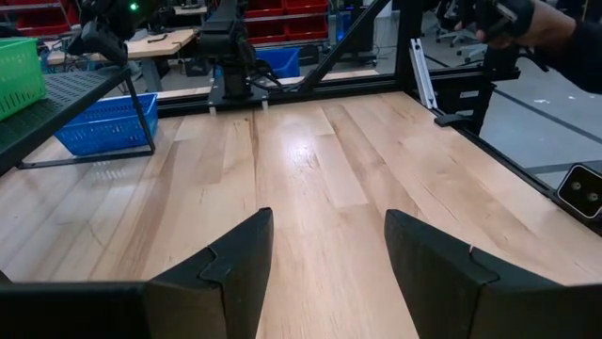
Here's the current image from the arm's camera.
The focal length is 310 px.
Which way should the end effector shift to line up with the green basket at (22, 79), left or right?

Left for the green basket.

How far should I advance the hand so its fingertips are level with the green basket? Give it in cm.

Approx. 21.0 centimeters.

In the image seen by the wrist camera, must the arm shift upward or downward to aim at the green basket?

The answer is up.

